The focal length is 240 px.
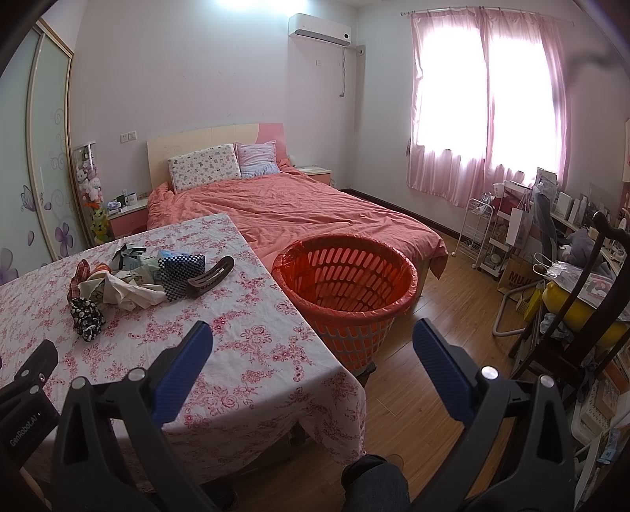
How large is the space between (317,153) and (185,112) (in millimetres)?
1717

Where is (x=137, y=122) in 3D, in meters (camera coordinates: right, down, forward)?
(-1.692, -1.298, 1.586)

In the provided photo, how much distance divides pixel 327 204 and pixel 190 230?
3.689 ft

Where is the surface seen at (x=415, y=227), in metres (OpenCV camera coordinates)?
(0.568, -0.170, 1.264)

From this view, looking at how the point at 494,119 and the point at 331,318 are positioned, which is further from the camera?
the point at 494,119

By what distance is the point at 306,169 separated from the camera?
270.5 centimetres

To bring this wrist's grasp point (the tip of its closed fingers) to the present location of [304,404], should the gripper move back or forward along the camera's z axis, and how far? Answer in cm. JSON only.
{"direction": "forward", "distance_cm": 12.8}

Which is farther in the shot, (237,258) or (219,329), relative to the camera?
(237,258)

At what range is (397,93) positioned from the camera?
7.583 feet

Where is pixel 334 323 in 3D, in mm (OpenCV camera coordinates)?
(31, 98, 351)

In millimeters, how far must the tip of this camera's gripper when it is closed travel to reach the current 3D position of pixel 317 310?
233

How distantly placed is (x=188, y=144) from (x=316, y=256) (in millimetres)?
2131

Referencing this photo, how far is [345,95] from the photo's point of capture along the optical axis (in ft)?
8.992

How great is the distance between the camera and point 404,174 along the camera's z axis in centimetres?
265.2

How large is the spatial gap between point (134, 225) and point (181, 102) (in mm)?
1276

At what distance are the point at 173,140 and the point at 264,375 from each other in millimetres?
2411

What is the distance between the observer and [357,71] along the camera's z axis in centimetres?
260.6

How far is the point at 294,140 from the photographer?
2.682 metres

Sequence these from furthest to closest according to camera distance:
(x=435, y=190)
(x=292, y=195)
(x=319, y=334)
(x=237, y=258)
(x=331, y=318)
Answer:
1. (x=435, y=190)
2. (x=292, y=195)
3. (x=237, y=258)
4. (x=319, y=334)
5. (x=331, y=318)

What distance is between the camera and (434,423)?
0.738 metres

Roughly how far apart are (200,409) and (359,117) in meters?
3.492

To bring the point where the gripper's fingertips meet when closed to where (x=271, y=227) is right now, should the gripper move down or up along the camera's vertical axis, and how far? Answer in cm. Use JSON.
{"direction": "up", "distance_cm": 18.7}

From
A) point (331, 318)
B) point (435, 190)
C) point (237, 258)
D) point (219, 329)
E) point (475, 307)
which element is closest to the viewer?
point (219, 329)

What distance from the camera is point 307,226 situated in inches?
48.49

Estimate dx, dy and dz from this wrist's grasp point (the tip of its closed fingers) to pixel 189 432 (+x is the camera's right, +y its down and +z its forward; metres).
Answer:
(-0.129, 0.145, 0.049)

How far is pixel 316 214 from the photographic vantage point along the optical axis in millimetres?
1375

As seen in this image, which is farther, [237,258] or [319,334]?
[237,258]
